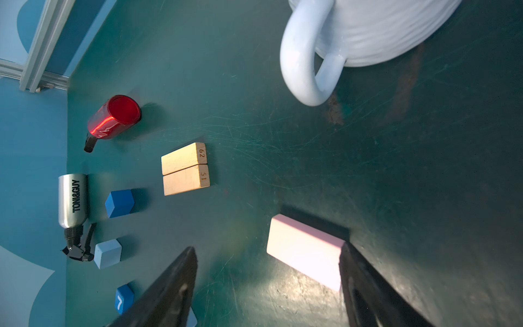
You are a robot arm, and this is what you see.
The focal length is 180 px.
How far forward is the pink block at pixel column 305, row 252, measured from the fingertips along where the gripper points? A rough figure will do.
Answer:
About 3 cm.
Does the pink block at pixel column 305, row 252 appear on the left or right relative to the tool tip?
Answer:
Right, that's it.
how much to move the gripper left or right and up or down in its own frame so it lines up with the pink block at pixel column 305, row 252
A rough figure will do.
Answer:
It's 3 cm to the right and 4 cm down.
